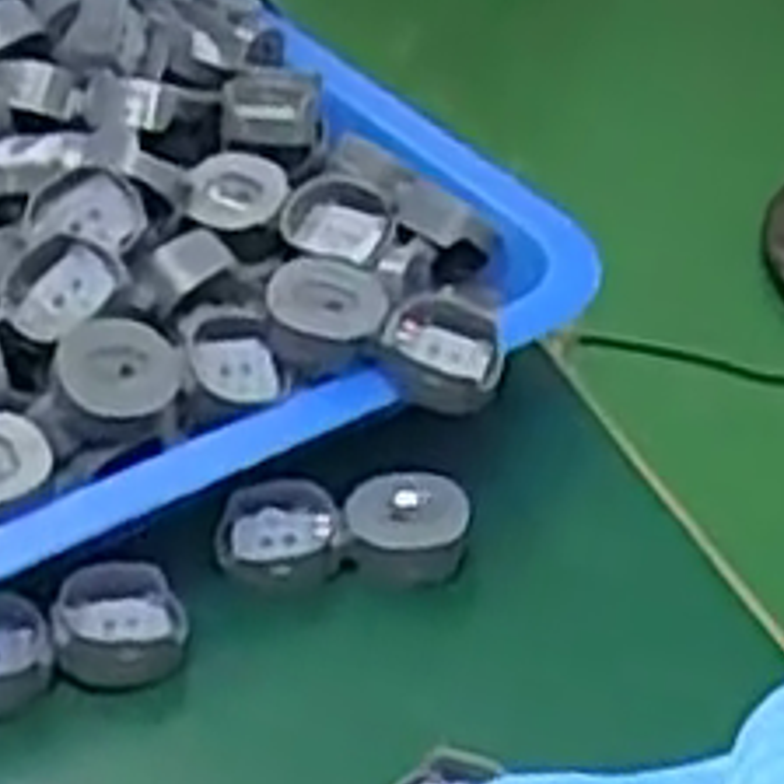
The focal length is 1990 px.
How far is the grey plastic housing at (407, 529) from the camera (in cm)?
47.3
